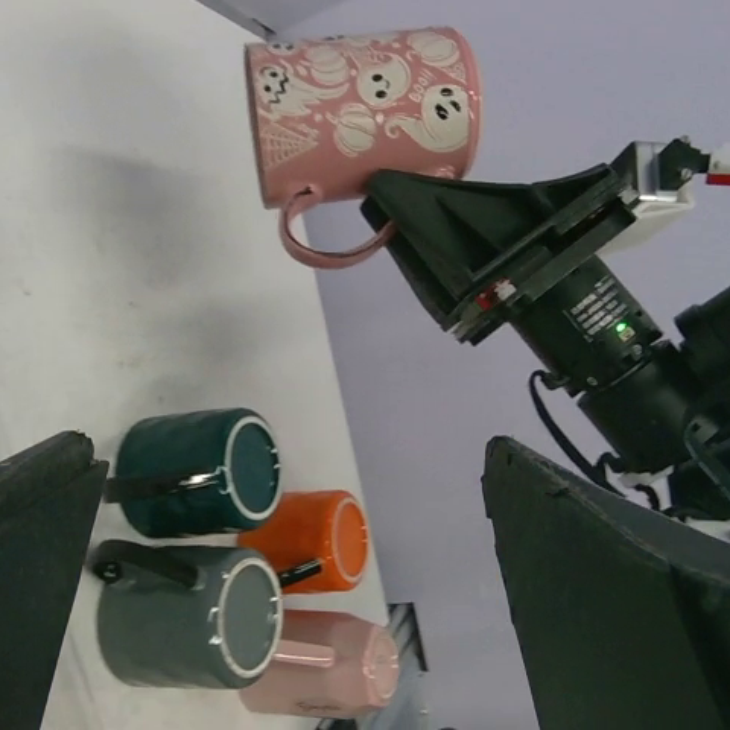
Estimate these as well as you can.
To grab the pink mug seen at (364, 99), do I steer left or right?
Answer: right
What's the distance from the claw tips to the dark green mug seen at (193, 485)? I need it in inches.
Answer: 10.8
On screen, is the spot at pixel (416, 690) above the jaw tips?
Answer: no
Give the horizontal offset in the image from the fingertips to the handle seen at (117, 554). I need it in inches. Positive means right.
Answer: -4.3
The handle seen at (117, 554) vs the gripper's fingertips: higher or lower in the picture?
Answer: lower
